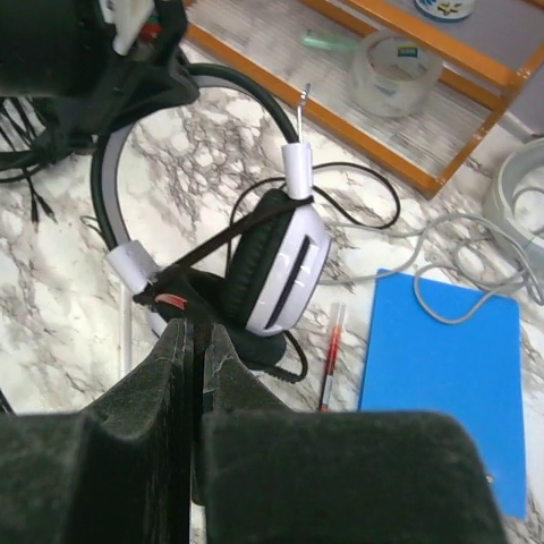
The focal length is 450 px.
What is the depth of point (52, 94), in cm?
20.5
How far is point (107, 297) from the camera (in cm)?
52.2
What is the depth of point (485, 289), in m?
0.509
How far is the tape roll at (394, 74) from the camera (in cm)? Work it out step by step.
Real span ≈ 10.7 cm
Edges: (354, 55), (425, 98)
Apparent span = √((425 − 354)² + (98 − 55)²) = 83 px
Distance from the camera = focal length × real span ÷ apparent span = 450 × 10.7 ÷ 83 = 58.0 cm
